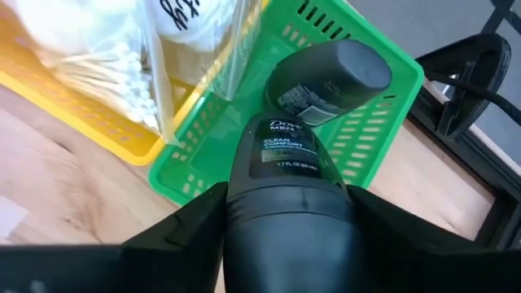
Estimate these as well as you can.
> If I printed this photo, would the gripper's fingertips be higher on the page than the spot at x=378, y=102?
No.
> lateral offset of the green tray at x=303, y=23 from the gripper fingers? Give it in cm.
For the green tray at x=303, y=23: 2.0 cm to the right.
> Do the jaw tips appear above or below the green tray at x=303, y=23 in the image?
The jaw tips appear below the green tray at x=303, y=23 in the image.
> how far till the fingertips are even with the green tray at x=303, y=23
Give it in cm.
About 11.3 cm, forward only.
